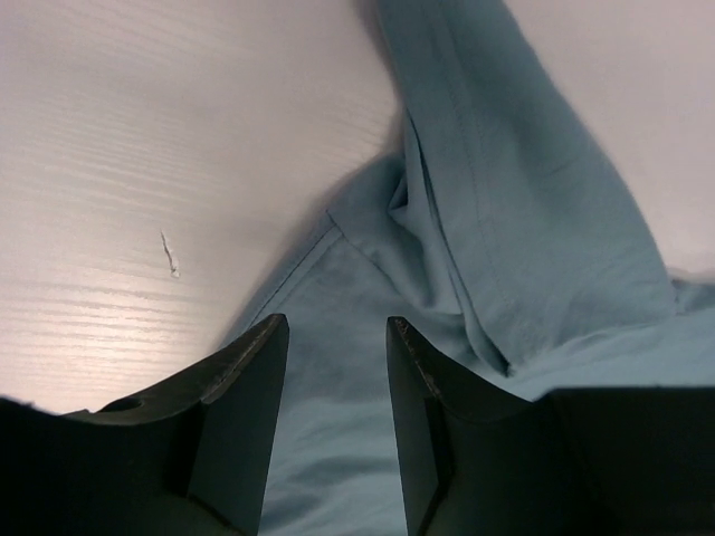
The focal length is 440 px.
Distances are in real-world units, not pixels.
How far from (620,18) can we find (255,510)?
0.769ft

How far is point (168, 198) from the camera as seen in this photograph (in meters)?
0.16

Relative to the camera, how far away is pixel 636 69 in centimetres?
19.9

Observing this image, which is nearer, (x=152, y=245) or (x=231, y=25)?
(x=231, y=25)

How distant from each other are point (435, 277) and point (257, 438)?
10.8 cm

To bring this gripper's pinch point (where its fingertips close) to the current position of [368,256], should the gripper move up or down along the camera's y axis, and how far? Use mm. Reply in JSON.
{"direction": "up", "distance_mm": 25}

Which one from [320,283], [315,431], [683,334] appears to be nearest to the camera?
[320,283]

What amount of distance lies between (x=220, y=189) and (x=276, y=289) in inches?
1.93

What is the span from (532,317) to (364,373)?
0.09 metres

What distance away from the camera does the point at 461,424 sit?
5.6cm

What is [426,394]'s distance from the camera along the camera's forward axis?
0.08 meters

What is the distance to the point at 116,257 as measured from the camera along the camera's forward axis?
0.17 m

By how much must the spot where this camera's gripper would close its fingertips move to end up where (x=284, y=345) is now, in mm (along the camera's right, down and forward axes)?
(-19, 8, 5)

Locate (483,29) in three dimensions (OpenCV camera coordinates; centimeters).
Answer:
(4.7, -8.8, 15.6)

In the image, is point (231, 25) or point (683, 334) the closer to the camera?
point (231, 25)

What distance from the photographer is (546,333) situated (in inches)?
8.51

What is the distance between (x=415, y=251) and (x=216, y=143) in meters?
0.09

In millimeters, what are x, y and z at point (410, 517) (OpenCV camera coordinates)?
(14, 58, 103)

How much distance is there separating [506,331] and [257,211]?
128 mm

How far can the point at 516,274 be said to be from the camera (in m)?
0.21

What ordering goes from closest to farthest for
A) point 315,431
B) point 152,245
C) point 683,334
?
1. point 152,245
2. point 315,431
3. point 683,334

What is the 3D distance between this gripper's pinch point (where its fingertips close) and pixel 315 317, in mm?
54

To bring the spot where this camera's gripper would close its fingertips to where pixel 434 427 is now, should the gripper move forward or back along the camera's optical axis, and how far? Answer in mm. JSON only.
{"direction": "back", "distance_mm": 77}

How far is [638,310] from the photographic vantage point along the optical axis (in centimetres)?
23.3

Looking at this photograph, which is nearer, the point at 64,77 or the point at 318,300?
the point at 64,77

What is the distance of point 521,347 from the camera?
0.21m

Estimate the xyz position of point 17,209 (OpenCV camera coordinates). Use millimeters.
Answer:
(-116, -23, 149)
